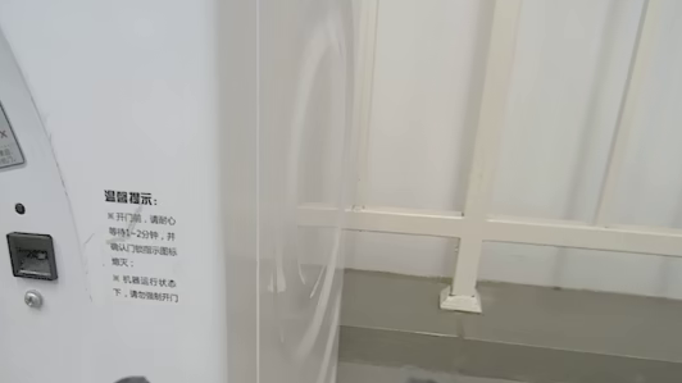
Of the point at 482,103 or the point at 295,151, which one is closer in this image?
the point at 295,151

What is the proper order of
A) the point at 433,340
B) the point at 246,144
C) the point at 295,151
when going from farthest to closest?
the point at 433,340, the point at 295,151, the point at 246,144

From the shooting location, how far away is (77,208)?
247 mm

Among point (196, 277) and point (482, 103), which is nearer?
point (196, 277)

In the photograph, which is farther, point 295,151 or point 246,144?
point 295,151

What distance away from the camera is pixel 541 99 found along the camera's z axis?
128.9cm

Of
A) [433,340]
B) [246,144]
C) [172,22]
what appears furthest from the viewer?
[433,340]

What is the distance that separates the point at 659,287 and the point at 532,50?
21.16 inches

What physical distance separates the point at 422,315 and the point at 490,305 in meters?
0.15

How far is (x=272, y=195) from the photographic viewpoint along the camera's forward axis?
0.31 m

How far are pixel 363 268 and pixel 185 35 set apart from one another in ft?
3.83

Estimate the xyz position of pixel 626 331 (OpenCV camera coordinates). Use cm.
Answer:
(51.1, 25.3, 117.5)

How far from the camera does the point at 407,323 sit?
115.9 centimetres

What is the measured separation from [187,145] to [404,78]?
110.4cm

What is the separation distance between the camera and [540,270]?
136.2 centimetres

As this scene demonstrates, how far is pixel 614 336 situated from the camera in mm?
1161

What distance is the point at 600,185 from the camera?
51.02 inches

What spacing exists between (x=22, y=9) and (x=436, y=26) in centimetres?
111.1

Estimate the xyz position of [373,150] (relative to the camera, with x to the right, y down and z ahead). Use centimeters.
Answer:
(5.9, -7.8, 134.2)

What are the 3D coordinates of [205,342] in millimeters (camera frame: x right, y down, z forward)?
(-58, 63, 256)

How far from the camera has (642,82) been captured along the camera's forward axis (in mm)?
1146

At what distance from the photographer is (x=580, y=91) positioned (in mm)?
1274

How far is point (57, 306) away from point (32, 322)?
1.9 centimetres
